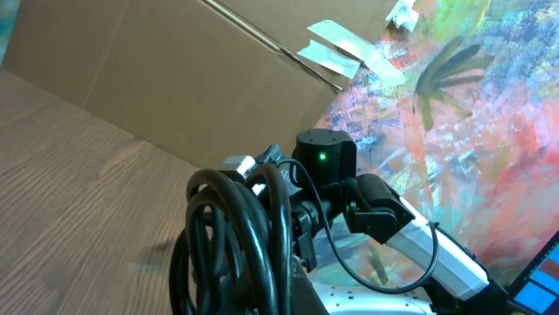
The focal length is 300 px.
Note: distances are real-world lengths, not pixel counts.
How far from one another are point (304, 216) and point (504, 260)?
1402 mm

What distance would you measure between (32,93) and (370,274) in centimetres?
129.7

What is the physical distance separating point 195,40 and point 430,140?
804 millimetres

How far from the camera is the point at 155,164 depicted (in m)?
0.831

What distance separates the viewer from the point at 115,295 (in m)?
0.471

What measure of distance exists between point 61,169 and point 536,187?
1.525 meters

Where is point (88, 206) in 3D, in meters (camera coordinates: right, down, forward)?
(-0.372, 0.095, 0.582)

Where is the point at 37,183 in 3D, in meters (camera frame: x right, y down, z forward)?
(-0.450, 0.048, 0.556)

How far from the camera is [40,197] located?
0.536 metres

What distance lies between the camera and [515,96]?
3.199 ft

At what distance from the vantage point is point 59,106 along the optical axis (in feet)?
2.593

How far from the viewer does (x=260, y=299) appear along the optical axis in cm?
6.7

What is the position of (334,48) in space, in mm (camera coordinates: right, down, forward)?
(152, -302, 847)

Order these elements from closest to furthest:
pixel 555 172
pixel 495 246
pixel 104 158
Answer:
pixel 104 158, pixel 555 172, pixel 495 246

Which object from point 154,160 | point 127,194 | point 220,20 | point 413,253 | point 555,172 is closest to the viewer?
point 413,253

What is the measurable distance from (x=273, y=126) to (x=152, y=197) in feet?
1.312

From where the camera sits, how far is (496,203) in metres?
1.157

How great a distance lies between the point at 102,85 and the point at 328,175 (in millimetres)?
747

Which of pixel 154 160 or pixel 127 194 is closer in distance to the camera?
pixel 127 194

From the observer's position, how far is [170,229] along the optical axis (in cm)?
66.1

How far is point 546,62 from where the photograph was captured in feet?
3.072

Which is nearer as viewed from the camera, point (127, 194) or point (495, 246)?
point (127, 194)

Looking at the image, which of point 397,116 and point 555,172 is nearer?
point 397,116
